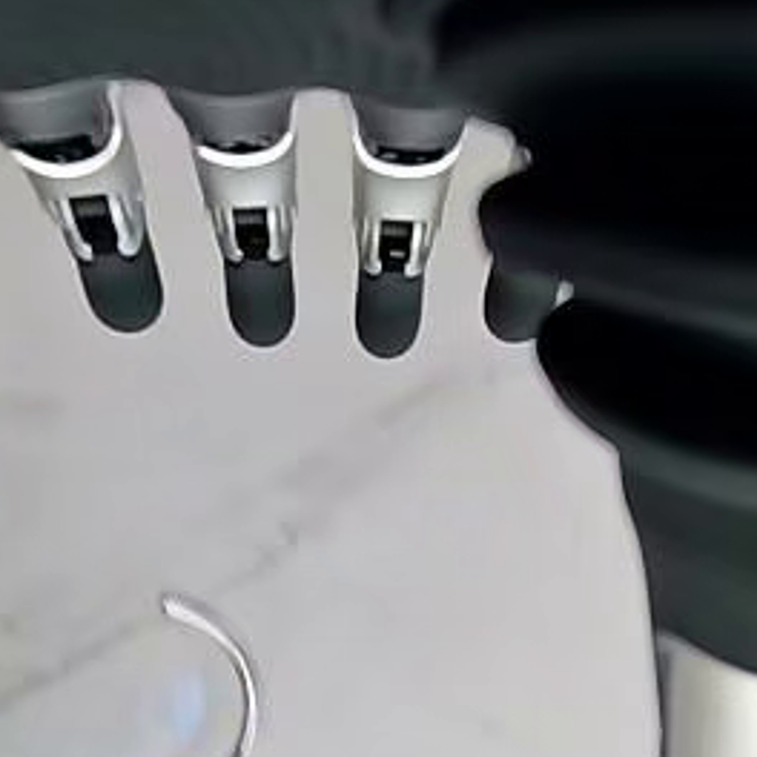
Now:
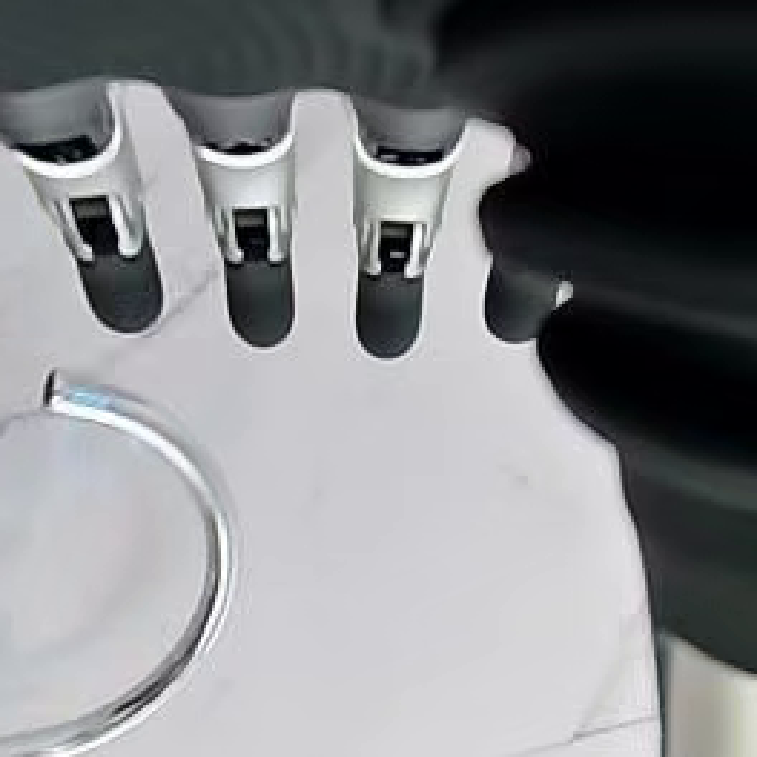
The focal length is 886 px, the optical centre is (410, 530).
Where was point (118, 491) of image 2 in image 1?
[198, 678]
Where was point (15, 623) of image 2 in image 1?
out of view
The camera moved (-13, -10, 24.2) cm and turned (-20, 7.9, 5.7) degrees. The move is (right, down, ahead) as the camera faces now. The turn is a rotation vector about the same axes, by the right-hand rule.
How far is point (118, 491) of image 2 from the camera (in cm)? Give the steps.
In image 1: (198, 678)
Lens distortion: small
With the camera's turn undone = (198, 678) rotated by (20, -7.9, -5.7) degrees = (64, 393)
Parallax in y = 393 - 491 = -98 px
Pixels from centre = 393 - 530 = -137 px
Depth = (focal length * move down - pixels from centre * move ahead) / parallax = (886 * (-10) - (-137) * 24.2) / (-98) = (-8860 - (-3315.4)) / (-98) = -5544.6 / (-98) = 56.6 cm
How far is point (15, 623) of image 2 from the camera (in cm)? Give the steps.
In image 1: out of view, so can't triangulate
Depth by eye: about 55.1 cm
